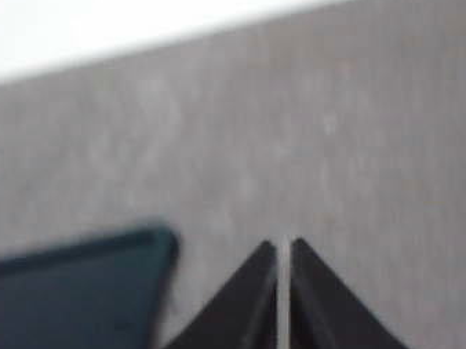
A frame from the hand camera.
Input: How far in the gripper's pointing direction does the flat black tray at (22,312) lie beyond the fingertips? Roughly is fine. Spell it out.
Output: Nine inches
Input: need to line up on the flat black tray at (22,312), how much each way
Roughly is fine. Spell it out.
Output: Six inches left and eight inches down
